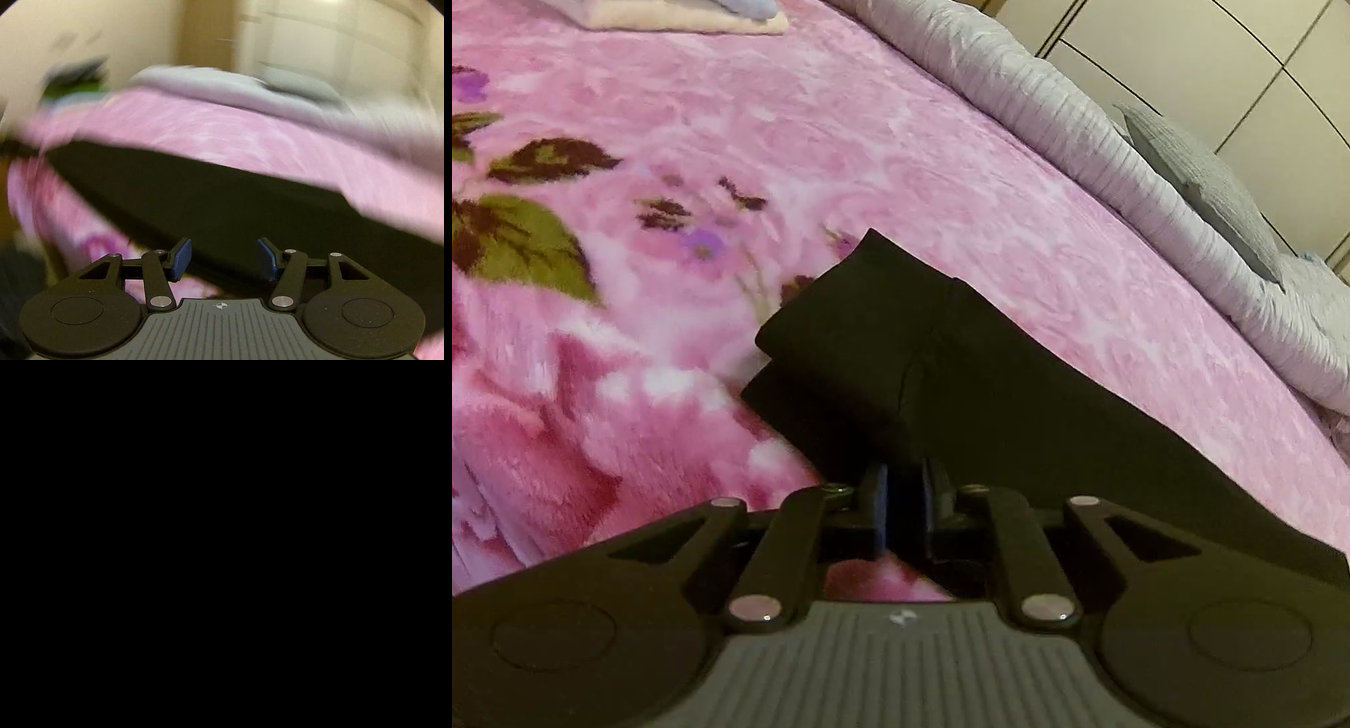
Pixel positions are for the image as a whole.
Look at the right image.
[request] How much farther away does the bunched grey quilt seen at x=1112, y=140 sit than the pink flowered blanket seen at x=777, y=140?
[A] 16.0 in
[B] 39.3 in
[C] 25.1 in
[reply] [A]
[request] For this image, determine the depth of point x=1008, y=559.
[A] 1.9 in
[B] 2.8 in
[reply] [B]
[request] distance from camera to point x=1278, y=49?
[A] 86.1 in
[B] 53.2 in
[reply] [B]
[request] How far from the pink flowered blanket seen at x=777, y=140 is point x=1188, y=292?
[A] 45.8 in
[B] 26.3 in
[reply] [B]
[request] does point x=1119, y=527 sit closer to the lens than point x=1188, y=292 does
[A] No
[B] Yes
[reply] [B]
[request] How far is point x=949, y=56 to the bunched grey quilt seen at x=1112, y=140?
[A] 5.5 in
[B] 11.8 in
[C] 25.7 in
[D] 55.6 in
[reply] [B]
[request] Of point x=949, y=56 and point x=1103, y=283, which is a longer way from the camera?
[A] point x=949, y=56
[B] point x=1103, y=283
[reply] [A]
